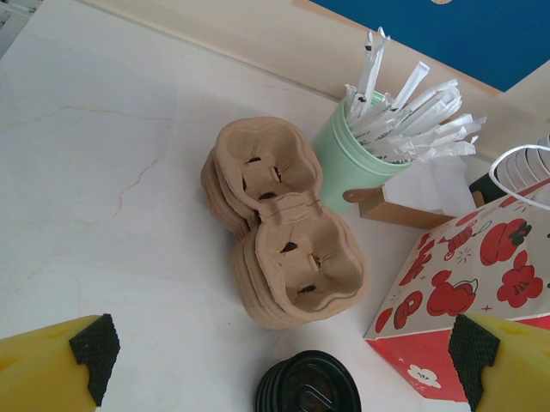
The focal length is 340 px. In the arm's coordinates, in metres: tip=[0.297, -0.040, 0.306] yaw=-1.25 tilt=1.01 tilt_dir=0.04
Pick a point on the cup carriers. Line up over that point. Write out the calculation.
Cup carriers: pixel (284, 249)
Spot straight below the gripper: (164, 374)
Offset right in the picture ≈ 0.097 m
Offset up in the picture ≈ 0.118 m
Picture right, in the arm's axes = (cos(yaw), sin(yaw)) = (cos(-1.25), sin(-1.25)) = (0.315, -0.949)
Picture up, in the arm's axes = (-sin(yaw), cos(yaw)) = (0.949, 0.315)
Move = offset right × picture right + offset up × picture up = 0.097 × (0.315, -0.949) + 0.118 × (0.949, 0.315) = (0.143, -0.055) m
Target = tip + move = (0.297, -0.040) + (0.143, -0.055) = (0.440, -0.095) m
Distance to move = √(0.143² + (-0.055)²) = 0.153 m
Lined up before the move (within 0.02 m)? 0.153 ≥ 0.02, so no
